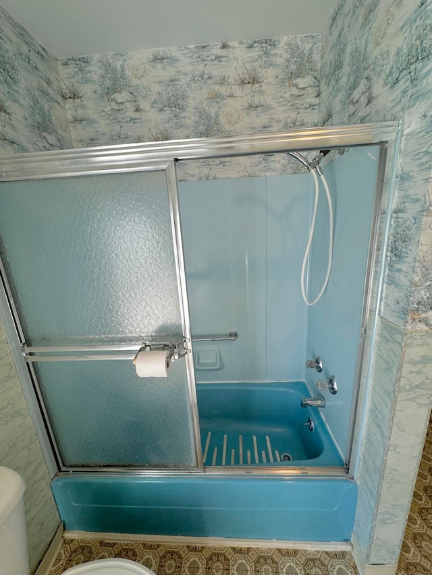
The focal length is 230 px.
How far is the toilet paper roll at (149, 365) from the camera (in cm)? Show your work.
Edges: (133, 362), (169, 362)
Real size ~ 13.8 cm
Size in the image = 169 - 133 = 36 px
Distance from the camera = focal length * real size / size in the image = 230 * 13.8 / 36 = 88.2 cm
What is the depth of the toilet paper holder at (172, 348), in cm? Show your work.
Edges: (135, 356), (187, 351)
Real size ~ 21.4 cm
Size in the image = sqrt((187 - 135)**2 + (356 - 351)**2) = 52 px
Distance from the camera = focal length * real size / size in the image = 230 * 21.4 / 52 = 94.7 cm
